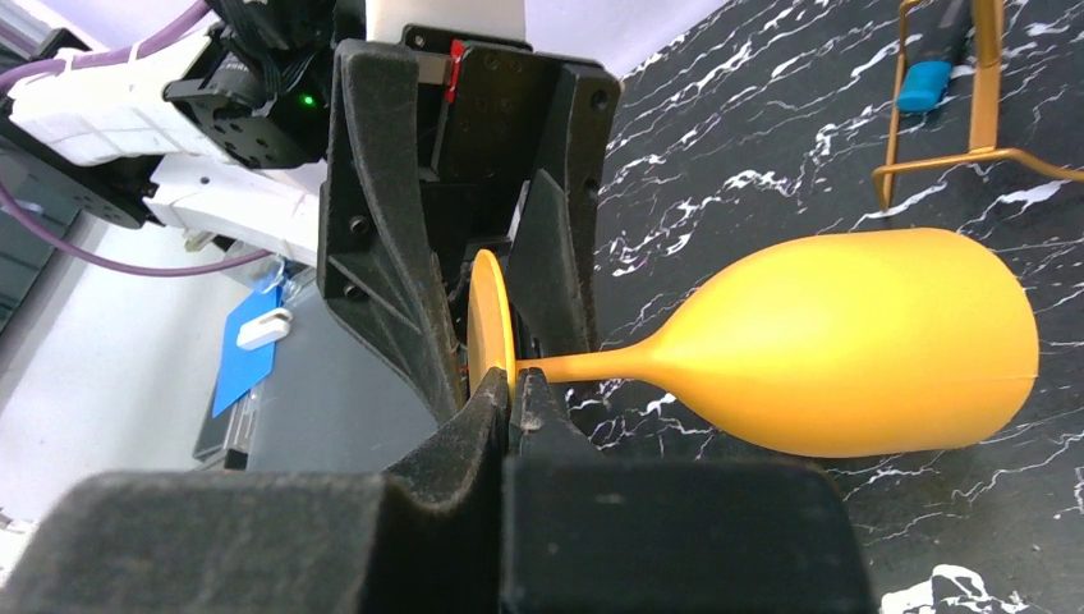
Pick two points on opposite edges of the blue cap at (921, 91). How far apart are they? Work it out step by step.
True size ≈ 3.9 cm
Edges: (914, 112), (933, 60)
Apparent size = √((933 − 914)² + (112 − 60)²) = 55 px
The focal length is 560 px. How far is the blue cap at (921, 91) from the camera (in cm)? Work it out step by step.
Depth = focal length × true size / apparent size = 560 × 3.9 / 55 = 39.7 cm
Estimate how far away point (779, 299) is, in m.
0.17
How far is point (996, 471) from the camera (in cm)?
28.2
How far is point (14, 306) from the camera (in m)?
1.87
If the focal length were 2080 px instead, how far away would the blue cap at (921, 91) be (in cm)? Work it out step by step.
Depth = focal length × true size / apparent size = 2080 × 3.9 / 55 = 147.5 cm
